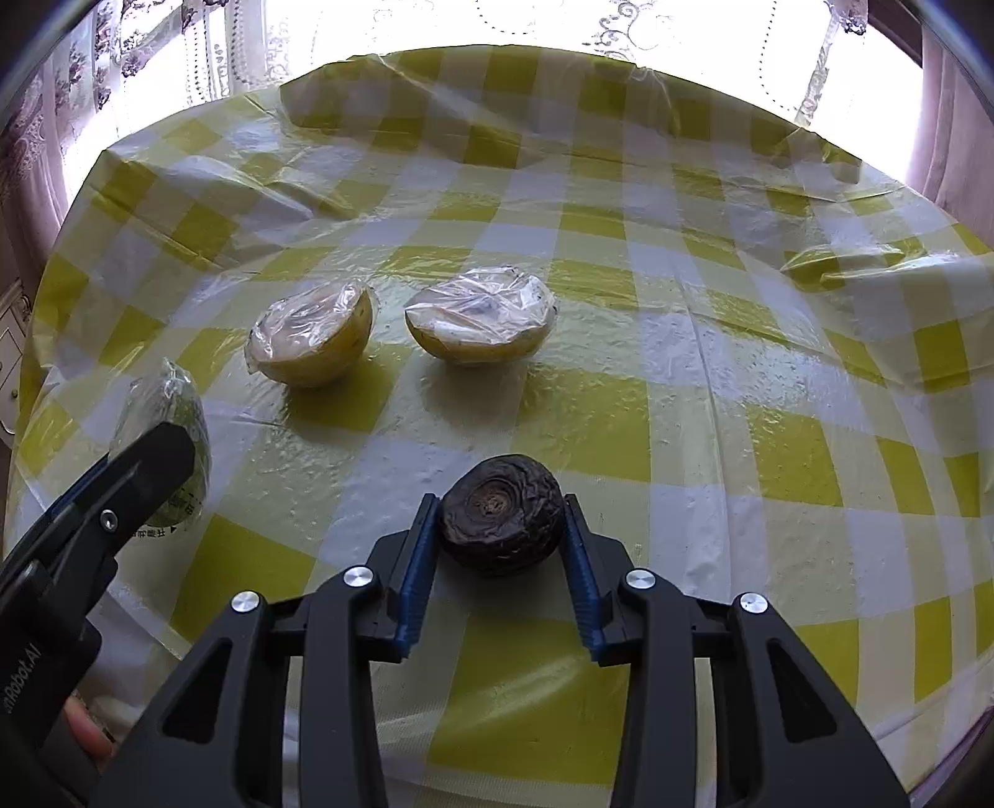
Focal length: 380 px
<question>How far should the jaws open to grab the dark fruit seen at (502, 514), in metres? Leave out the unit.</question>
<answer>0.03</answer>
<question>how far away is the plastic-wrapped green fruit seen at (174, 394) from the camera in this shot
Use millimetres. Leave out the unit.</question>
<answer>87</answer>
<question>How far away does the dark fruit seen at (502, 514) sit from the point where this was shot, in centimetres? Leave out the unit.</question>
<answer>10</answer>
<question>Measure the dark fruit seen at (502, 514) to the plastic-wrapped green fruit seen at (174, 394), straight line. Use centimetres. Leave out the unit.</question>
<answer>11</answer>
